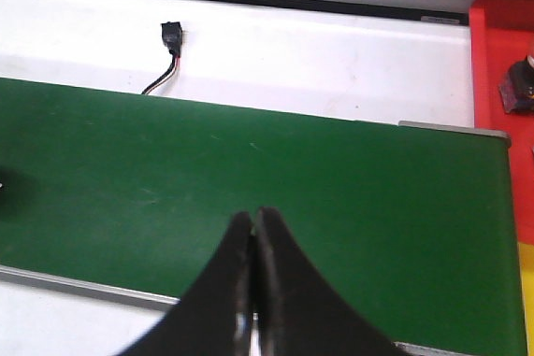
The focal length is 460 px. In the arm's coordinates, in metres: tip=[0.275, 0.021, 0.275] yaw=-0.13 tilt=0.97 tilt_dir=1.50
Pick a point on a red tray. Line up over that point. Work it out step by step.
Red tray: pixel (504, 19)
Where the gripper would land: below the picture
Gap right in the picture ≈ 0.223 m
Gap up in the picture ≈ 0.300 m
Picture right, in the arm's axes = (cos(yaw), sin(yaw)) = (cos(-0.13), sin(-0.13)) = (0.992, -0.130)
Picture up, in the arm's axes = (-sin(yaw), cos(yaw)) = (0.130, 0.992)
Move = gap right × picture right + gap up × picture up = 0.223 × (0.992, -0.130) + 0.300 × (0.130, 0.992) = (0.260, 0.269) m
Goal = tip + move = (0.275, 0.021) + (0.260, 0.269) = (0.535, 0.290) m
Distance to move = √(0.260² + 0.269²) = 0.374 m
Lined up before moving (within 0.02 m)? 0.374 ≥ 0.02, so no
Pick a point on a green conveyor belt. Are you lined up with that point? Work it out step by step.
Green conveyor belt: pixel (126, 185)
Where the gripper would land: below the picture
Gap right in the picture ≈ -0.113 m
Gap up in the picture ≈ 0.112 m
Picture right, in the arm's axes = (cos(yaw), sin(yaw)) = (cos(-0.13), sin(-0.13)) = (0.992, -0.130)
Picture up, in the arm's axes = (-sin(yaw), cos(yaw)) = (0.130, 0.992)
Move = gap right × picture right + gap up × picture up = -0.113 × (0.992, -0.130) + 0.112 × (0.130, 0.992) = (-0.098, 0.126) m
Goal = tip + move = (0.275, 0.021) + (-0.098, 0.126) = (0.177, 0.147) m
Distance to move = √((-0.098)² + 0.126²) = 0.160 m
Lined up (within 0.02 m)? 0.160 ≥ 0.02, so no
